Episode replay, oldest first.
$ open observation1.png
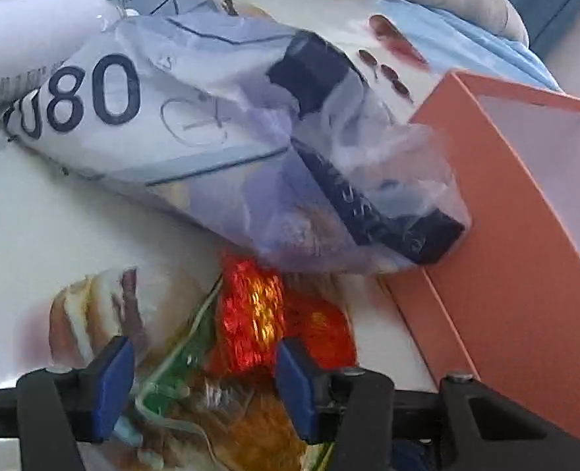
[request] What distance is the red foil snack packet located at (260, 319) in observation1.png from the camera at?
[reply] about 200 millimetres
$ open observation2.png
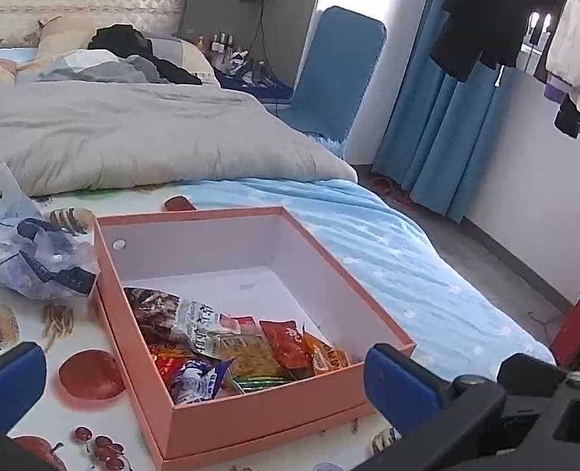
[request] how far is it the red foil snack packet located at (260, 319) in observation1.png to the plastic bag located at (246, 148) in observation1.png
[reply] about 70 millimetres
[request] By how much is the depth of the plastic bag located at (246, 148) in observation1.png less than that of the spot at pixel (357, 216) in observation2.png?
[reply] 919 millimetres
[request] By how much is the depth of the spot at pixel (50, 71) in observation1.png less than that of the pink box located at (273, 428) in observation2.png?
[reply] 283 millimetres
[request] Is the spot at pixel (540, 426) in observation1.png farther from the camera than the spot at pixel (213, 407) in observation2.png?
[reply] no
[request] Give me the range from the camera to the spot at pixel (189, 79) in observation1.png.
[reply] about 202 millimetres
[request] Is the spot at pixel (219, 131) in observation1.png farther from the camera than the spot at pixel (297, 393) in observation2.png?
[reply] no
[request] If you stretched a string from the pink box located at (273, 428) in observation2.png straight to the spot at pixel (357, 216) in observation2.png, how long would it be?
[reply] about 681 millimetres
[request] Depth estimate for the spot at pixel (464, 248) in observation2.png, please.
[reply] about 2448 millimetres
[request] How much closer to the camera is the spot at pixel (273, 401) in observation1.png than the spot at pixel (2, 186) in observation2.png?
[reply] 505 millimetres
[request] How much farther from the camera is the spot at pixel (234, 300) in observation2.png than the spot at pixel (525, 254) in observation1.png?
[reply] 526 millimetres
